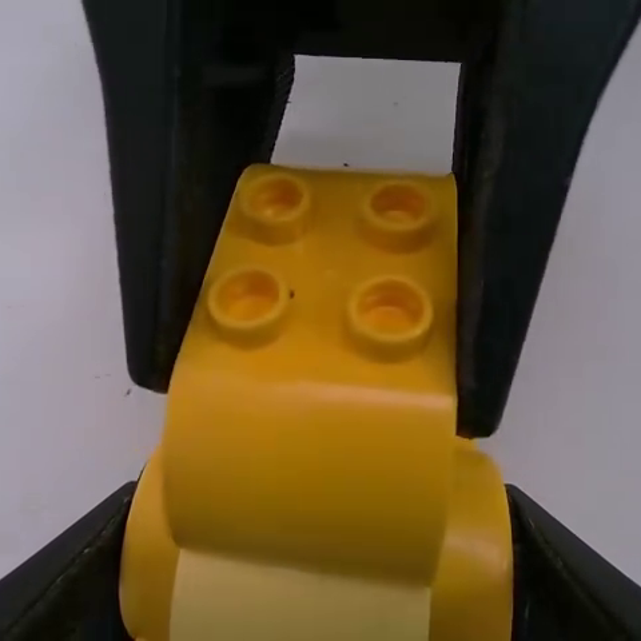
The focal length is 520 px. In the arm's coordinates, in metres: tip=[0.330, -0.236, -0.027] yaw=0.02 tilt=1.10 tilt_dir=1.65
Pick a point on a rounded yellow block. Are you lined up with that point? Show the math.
Rounded yellow block: pixel (311, 460)
Spot straight below the gripper: (311, 514)
Offset right in the image ≈ 0.005 m
Offset up in the image ≈ -0.006 m (measured in the arm's xy plane; from this camera angle, the point appears above the landing spot)
Image right, in the arm's axes = (cos(yaw), sin(yaw)) = (cos(0.02), sin(0.02)) = (1.000, 0.020)
Image up, in the arm's axes = (-sin(yaw), cos(yaw)) = (-0.020, 1.000)
Move = offset right × image right + offset up × image up = 0.005 × (1.000, 0.020) + (-0.006) × (-0.020, 1.000) = (0.005, -0.006) m
Goal = tip + move = (0.330, -0.236) + (0.005, -0.006) = (0.335, -0.242) m
Length of the move = √(0.005² + (-0.006)²) = 0.008 m
Lined up (within 0.02 m)? 0.008 < 0.02, so yes
